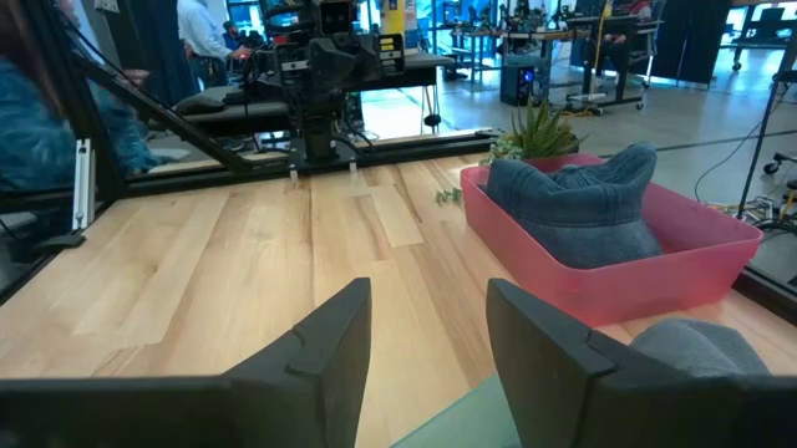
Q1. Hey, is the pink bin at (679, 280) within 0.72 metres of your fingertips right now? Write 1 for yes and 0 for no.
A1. 1

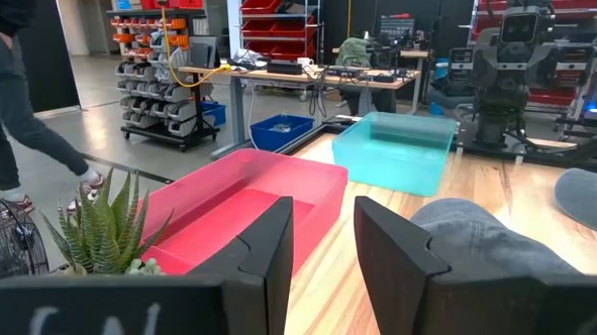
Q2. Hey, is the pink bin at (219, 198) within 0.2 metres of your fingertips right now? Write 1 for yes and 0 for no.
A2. 0

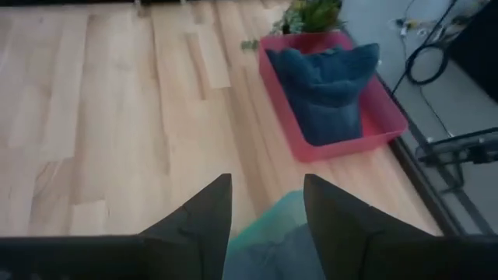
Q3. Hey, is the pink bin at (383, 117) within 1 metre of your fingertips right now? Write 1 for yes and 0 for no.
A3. 1

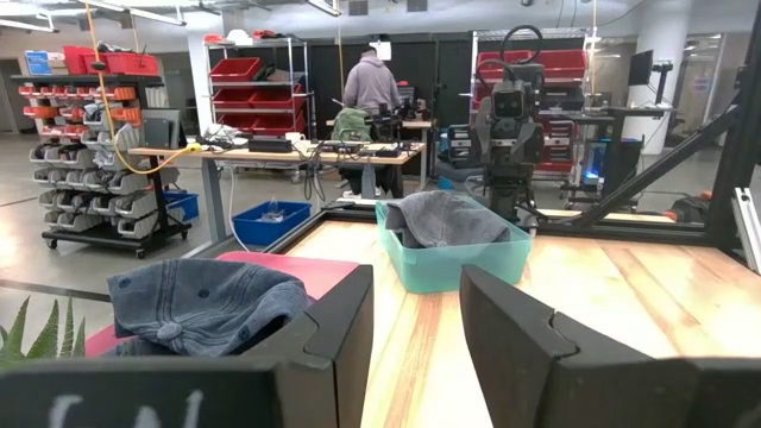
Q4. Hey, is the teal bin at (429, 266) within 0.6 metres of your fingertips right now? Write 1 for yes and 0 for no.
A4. 1

